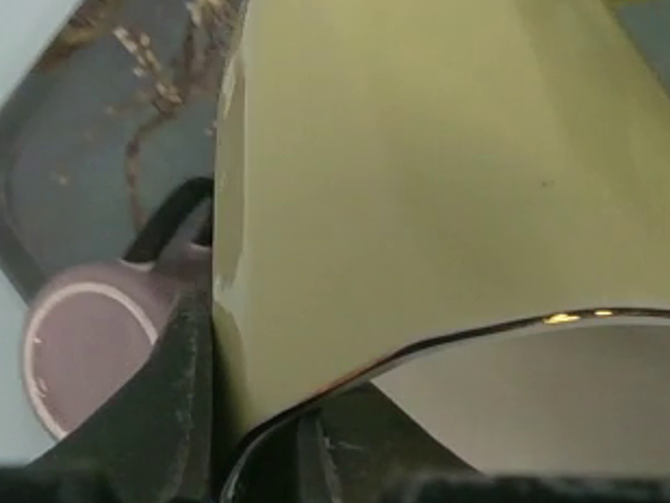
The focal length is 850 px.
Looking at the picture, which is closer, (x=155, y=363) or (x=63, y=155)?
(x=155, y=363)

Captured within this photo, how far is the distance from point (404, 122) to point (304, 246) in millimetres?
20

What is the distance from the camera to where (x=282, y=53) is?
0.127 m

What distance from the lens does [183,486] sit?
0.234 feet

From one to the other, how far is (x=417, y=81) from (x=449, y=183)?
0.060 feet

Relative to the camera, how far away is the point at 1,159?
17.64 inches

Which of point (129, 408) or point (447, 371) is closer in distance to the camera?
point (129, 408)

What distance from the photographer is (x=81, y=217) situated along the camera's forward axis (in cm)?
43.7

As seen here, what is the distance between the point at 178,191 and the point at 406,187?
27.0 cm

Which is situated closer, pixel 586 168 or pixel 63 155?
pixel 586 168

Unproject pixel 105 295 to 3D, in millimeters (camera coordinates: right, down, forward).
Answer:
(-91, 17, 330)

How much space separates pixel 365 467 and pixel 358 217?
0.067 meters

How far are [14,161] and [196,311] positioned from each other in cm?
36.0

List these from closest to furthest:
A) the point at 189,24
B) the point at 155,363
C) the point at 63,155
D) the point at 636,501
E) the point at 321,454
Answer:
the point at 636,501 → the point at 321,454 → the point at 155,363 → the point at 189,24 → the point at 63,155

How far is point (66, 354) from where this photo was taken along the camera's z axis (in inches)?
13.42

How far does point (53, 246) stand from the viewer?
0.444 m

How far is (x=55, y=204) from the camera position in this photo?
442 mm

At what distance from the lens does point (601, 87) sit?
110 mm

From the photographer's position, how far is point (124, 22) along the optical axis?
16.54 inches

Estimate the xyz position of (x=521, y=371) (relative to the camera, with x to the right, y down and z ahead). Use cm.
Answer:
(3.2, 2.1, 15.0)

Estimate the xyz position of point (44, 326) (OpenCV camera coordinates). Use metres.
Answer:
(-0.120, 0.031, 0.343)

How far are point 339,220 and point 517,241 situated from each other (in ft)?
0.071

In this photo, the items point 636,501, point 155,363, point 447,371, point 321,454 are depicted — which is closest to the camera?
point 636,501
